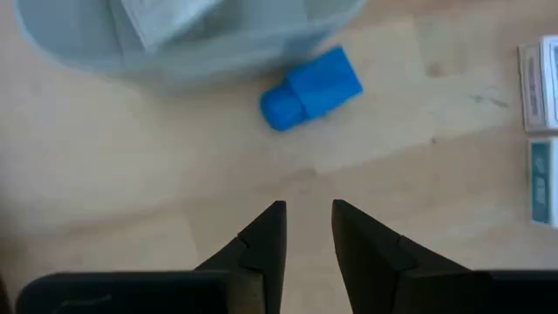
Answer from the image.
1. Give me the range from the camera to the surface at (516, 219).
21.5 centimeters.
2. For this photo, is the surface at (469, 185) or the surface at (169, 85) closer to the camera?
The surface at (169, 85) is closer to the camera.
3. Estimate how far from the lens the surface at (439, 185) is.
The surface at (439, 185) sits about 20.6 centimeters away.
4. How far does the camera sit from the surface at (470, 91)?
It's 20.7 centimeters away.
5. Find the depth of the surface at (336, 35).
Somewhere near 19.4 centimeters.
6. How far is the surface at (470, 91) to the surface at (469, 185)?
About 7.0 centimeters.
7. At what distance from the camera does the surface at (527, 262) appear?
It's about 21.7 centimeters away.
